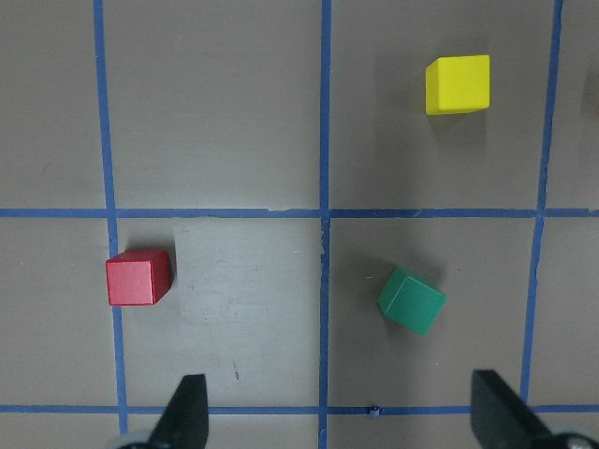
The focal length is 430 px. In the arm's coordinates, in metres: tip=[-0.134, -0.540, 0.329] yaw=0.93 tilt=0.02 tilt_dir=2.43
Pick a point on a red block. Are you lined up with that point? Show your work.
Red block: pixel (138, 275)
Going straight down, the gripper lands at: (315, 249)
Offset right in the picture ~ -0.180 m
Offset up in the picture ~ -0.015 m
Picture right, in the arm's axes = (cos(yaw), sin(yaw)) = (cos(0.93), sin(0.93)) = (0.598, 0.802)
Picture up, in the arm's axes = (-sin(yaw), cos(yaw)) = (-0.802, 0.598)
Move = offset right * picture right + offset up * picture up = -0.180 * (0.598, 0.802) + (-0.015) * (-0.802, 0.598) = (-0.096, -0.153) m
Target = tip + move = (-0.134, -0.540) + (-0.096, -0.153) = (-0.230, -0.693) m
Distance to move = sqrt((-0.096)**2 + (-0.153)**2) = 0.181 m
Lined up (within 0.02 m)? 0.181 >= 0.02, so no
